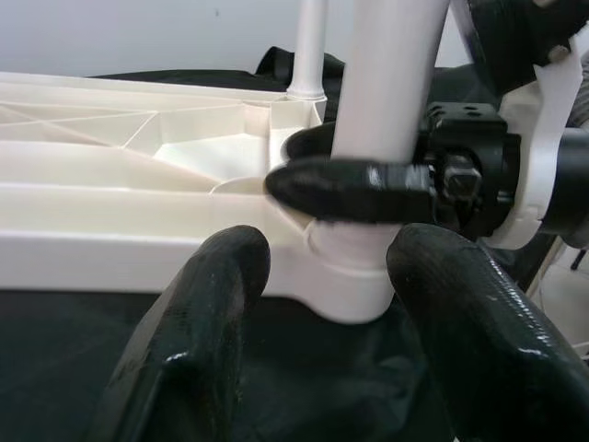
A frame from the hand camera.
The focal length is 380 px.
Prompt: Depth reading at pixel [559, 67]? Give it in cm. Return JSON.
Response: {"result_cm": 12.2}

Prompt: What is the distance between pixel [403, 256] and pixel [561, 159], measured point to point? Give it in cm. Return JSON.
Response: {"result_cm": 9.4}

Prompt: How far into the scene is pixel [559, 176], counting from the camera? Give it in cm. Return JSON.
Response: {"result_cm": 14.1}

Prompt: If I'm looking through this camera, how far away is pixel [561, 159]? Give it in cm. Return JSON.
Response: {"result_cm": 14.1}

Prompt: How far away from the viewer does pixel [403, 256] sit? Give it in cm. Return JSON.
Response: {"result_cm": 9.1}

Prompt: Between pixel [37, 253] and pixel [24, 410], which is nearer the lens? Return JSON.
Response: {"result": "pixel [24, 410]"}

